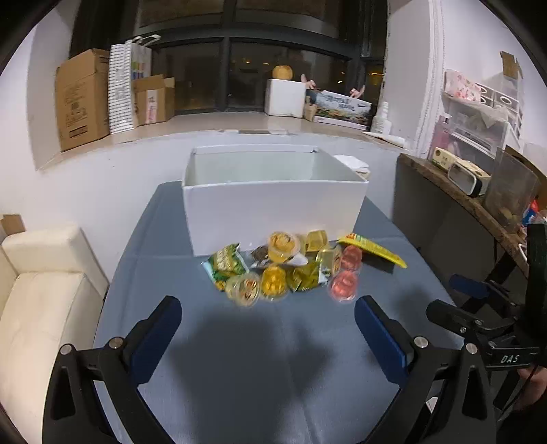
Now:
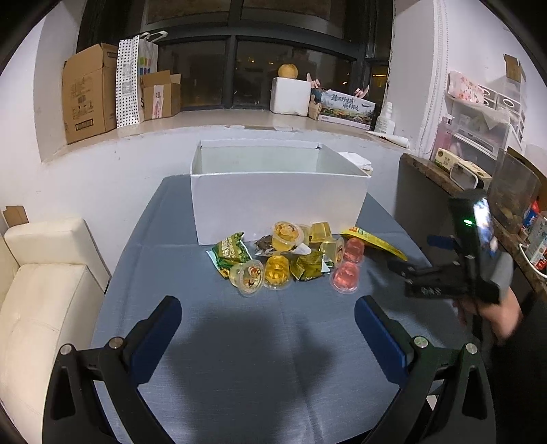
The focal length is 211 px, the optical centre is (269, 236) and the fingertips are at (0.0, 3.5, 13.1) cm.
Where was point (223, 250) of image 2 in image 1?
[218, 262]
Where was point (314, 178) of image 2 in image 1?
[310, 185]
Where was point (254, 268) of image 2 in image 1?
[250, 280]
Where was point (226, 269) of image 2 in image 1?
[222, 281]
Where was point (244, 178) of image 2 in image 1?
[238, 189]
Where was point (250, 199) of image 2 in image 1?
[244, 210]
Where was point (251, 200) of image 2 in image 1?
[246, 211]
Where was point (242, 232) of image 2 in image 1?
[238, 243]
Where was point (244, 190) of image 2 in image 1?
[238, 200]
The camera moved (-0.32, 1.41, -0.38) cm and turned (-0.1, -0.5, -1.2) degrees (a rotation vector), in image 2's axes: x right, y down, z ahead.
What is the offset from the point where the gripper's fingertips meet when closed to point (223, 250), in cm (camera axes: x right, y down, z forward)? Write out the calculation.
Match in image 1: (218, 262)
Lens distortion: small
With the camera's turn undone = (218, 262) rotated by (0.1, 0.5, 1.2) degrees = (219, 261)
Parallax in y = 261 - 250 = 11 px
Pixels from centre = 261 - 236 = 25 px
Depth = (focal length × move down - pixels from centre × move ahead) / parallax = (211 × 1.41 - 25 × (-0.38)) / 11 = (297.51 - (-9.5)) / 11 = 307.01 / 11 = 27.9 cm
Right of the camera ≈ -6.4 cm
Down from the camera ≈ 2.0 cm
From the fingertips = (right, down, depth) - fingertips = (-6.4, 2.0, 27.9) - (0.0, 3.5, 13.1) = (-6.4, -1.5, 14.8) cm
Between the fingers? no
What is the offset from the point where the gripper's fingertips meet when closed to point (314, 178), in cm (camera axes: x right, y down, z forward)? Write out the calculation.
Match in image 1: (310, 185)
Lens distortion: small
With the camera's turn undone = (310, 185) rotated by (0.1, 0.5, 1.2) degrees = (313, 185)
Parallax in y = 185 - 178 = 7 px, too small to triangulate
Estimated depth ≈ 29.2 cm
Right of the camera ≈ 6.4 cm
Down from the camera ≈ -8.4 cm
From the fingertips = (right, down, depth) - fingertips = (6.4, -8.4, 29.2) - (0.0, 3.5, 13.1) = (6.4, -11.9, 16.1) cm
Between the fingers? no
